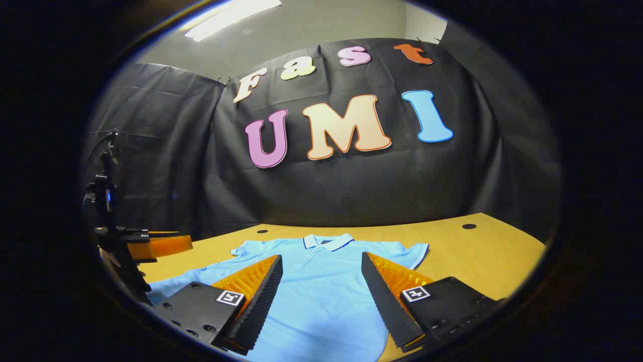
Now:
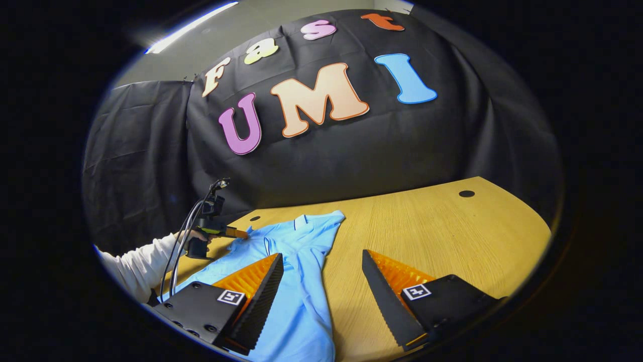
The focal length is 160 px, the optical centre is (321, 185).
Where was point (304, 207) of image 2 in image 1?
[313, 229]
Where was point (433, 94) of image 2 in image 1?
[449, 134]
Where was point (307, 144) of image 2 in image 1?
[328, 169]
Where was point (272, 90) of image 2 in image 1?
[304, 111]
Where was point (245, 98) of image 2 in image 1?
[277, 113]
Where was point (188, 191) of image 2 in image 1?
[198, 192]
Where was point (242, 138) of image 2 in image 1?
[266, 151]
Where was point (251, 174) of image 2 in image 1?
[266, 189]
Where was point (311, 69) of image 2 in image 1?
[343, 97]
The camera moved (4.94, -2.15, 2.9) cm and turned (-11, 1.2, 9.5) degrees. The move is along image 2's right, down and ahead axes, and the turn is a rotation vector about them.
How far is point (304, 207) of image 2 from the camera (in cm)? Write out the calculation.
In image 1: (313, 229)
Lens distortion: too large to triangulate
Depth: about 69.8 cm
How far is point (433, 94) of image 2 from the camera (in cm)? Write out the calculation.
In image 1: (449, 134)
Lens distortion: too large to triangulate
Depth: about 39.6 cm
